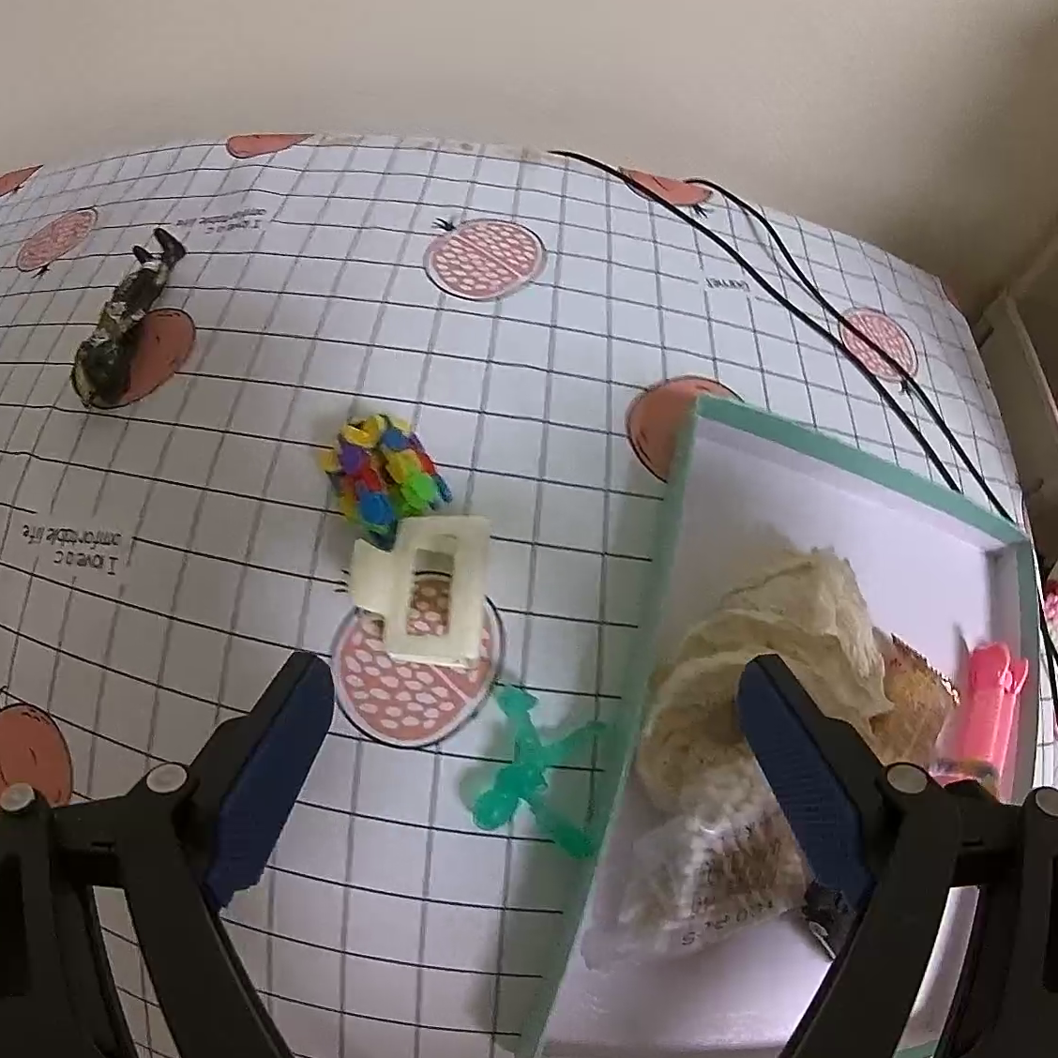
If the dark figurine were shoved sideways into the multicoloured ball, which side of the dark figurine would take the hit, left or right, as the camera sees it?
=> right
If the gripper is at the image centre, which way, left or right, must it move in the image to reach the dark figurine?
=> left
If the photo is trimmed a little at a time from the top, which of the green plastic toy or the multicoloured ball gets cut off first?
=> the multicoloured ball
